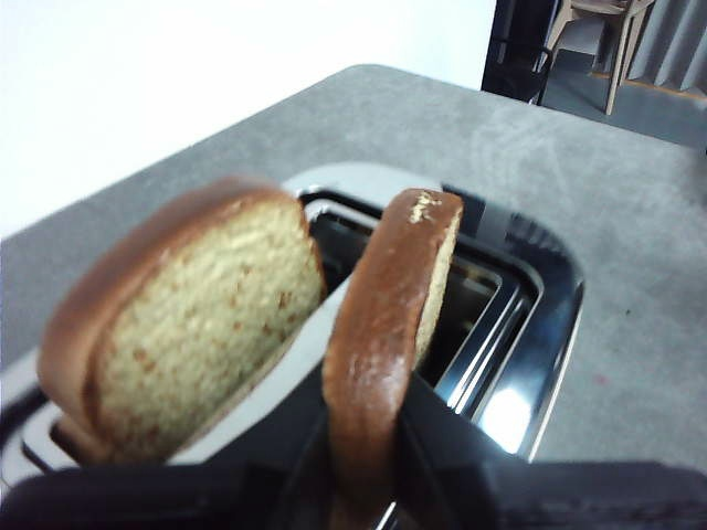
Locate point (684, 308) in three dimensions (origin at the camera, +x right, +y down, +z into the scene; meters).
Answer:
(0.293, 0.039, 0.457)

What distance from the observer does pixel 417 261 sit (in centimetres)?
10.2

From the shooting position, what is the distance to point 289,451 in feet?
0.270

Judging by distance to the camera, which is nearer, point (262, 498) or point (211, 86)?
point (262, 498)

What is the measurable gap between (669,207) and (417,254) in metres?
0.593

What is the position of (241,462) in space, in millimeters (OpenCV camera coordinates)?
(-19, 31, 79)

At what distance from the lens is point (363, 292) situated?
0.321 ft

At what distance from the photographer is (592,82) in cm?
314.5

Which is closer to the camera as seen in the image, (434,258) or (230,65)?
(434,258)

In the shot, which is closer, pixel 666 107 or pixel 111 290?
pixel 111 290

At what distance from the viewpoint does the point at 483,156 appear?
662 millimetres

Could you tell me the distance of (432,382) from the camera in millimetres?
196

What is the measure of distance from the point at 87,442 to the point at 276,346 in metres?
0.072

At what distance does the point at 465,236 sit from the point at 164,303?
0.131 metres

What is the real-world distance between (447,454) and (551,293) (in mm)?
136

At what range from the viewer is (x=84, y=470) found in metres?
0.057

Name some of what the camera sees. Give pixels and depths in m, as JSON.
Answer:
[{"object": "toaster", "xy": [542, 332], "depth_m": 0.186}, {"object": "bread", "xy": [386, 332], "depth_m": 0.092}]

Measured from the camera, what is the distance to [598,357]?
41.3cm
